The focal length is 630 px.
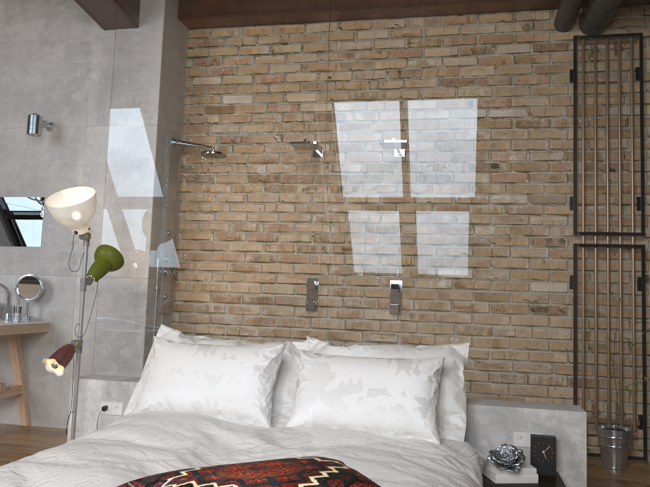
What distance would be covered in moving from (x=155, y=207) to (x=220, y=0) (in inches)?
53.2

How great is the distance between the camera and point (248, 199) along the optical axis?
3752 millimetres

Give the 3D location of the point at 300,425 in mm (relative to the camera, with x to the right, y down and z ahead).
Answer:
(-113, 844, 2913)

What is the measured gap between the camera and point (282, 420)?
10.3ft

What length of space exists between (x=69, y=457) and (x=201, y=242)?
1.68 metres

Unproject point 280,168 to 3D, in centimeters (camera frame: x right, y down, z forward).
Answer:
(-27, -45, 373)

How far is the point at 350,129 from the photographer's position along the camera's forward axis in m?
3.66

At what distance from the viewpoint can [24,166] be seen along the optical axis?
483cm

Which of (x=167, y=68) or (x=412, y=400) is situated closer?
(x=412, y=400)

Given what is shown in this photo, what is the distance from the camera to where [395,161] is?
358cm

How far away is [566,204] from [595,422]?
5.46 feet

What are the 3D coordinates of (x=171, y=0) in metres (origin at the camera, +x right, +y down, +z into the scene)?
(-0.97, -1.54, 3.98)

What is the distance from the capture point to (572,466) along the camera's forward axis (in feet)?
10.0

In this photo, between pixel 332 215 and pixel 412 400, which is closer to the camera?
pixel 412 400

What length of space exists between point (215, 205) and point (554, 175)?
1.96 metres

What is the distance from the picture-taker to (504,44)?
11.5 feet

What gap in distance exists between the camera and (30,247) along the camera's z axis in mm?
4759

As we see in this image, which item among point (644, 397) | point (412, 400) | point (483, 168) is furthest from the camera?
point (644, 397)

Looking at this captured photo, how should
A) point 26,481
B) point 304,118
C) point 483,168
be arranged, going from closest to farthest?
point 26,481
point 483,168
point 304,118

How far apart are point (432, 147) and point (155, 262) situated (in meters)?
1.80

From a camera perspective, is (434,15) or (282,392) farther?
(434,15)

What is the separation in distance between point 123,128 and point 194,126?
18.8 inches

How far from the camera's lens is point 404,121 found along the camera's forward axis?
11.8ft
